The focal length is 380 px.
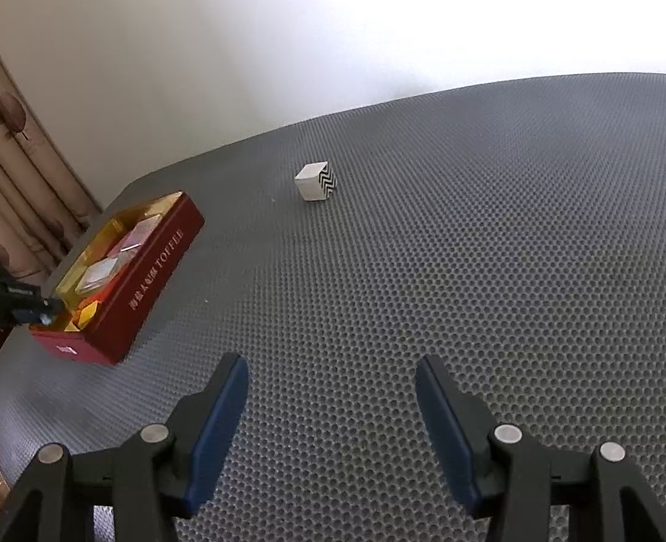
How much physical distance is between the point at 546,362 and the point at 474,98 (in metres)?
0.393

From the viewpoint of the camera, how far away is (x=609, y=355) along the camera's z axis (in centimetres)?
17.3

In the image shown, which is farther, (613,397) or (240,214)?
(240,214)

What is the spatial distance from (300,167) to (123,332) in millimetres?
304

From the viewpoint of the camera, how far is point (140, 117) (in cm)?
73.0

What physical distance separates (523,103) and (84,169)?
1.123m

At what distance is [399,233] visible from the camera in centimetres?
32.1

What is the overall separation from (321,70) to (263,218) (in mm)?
301

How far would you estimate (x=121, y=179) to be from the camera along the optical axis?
2.976 ft

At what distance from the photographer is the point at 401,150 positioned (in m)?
0.418

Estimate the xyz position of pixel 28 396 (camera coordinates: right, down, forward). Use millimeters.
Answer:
(-435, 184, 385)

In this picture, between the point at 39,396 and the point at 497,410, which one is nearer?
the point at 497,410

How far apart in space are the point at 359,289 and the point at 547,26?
468 mm

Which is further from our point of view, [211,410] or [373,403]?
[373,403]

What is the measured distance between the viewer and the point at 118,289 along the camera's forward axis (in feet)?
1.198

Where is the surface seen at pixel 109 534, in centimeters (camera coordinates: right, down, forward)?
(-17.3, 20.8, 20.0)

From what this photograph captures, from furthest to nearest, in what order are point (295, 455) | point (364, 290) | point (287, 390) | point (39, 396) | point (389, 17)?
point (389, 17) > point (39, 396) > point (364, 290) > point (287, 390) > point (295, 455)

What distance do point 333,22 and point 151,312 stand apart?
1.600ft

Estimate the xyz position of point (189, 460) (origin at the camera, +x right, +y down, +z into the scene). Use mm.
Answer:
(-31, 41, 69)

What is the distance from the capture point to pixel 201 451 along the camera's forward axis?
0.239 ft

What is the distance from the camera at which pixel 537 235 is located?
0.842 feet

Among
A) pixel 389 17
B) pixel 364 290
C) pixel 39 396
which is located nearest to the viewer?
pixel 364 290

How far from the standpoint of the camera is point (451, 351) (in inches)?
8.92
